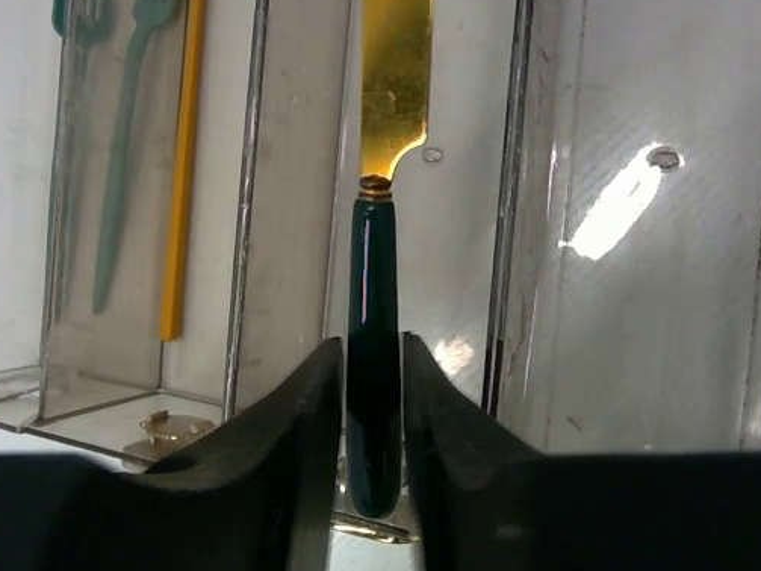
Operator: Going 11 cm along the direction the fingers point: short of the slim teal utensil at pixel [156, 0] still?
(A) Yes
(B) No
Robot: (A) Yes
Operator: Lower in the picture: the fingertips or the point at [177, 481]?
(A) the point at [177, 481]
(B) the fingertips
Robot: (A) the point at [177, 481]
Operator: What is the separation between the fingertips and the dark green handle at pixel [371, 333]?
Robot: 1.7 cm
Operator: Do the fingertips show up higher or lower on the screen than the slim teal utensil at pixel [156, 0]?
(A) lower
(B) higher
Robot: (A) lower
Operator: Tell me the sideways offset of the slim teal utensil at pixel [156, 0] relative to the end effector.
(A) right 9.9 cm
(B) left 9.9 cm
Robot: (B) left 9.9 cm
